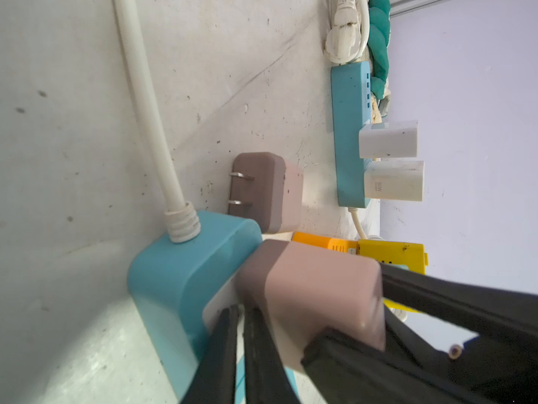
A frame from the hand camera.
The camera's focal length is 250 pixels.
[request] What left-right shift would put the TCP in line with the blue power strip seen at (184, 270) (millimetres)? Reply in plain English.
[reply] Compared with the fingertips, the blue power strip seen at (184, 270) sits off to the side by 20 millimetres to the left.
